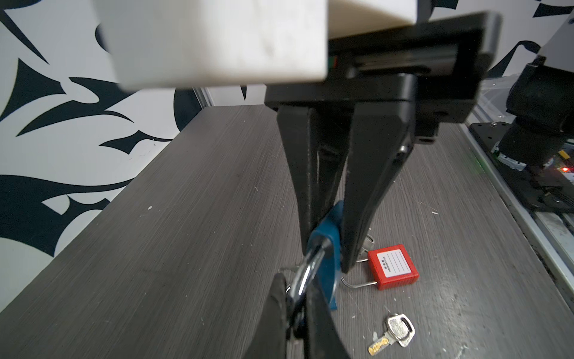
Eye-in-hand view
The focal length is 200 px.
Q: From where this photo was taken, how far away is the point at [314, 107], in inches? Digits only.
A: 3.8
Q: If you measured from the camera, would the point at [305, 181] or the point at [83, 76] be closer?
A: point at [305, 181]
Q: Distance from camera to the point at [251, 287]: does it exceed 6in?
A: Yes.
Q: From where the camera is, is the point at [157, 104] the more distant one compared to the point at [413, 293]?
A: Yes.
